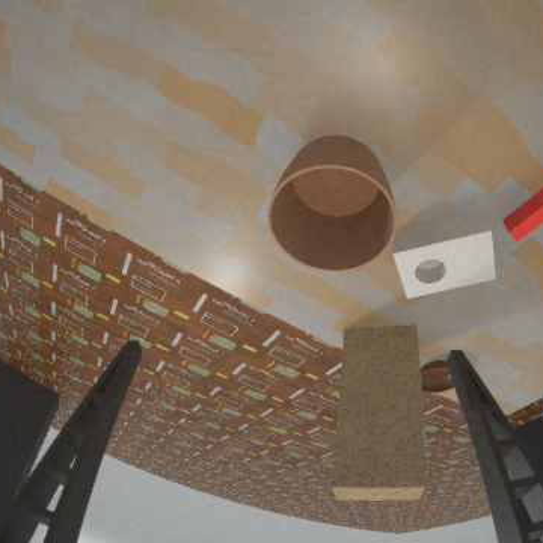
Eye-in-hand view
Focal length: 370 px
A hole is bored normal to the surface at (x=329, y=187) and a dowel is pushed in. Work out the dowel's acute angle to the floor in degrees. 90
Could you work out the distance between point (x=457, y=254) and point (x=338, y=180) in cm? 10.5
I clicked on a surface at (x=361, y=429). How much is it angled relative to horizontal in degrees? 90
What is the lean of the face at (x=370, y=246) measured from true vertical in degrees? 3
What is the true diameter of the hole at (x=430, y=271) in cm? 2.6
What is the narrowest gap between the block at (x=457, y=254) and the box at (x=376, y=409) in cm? 6.2
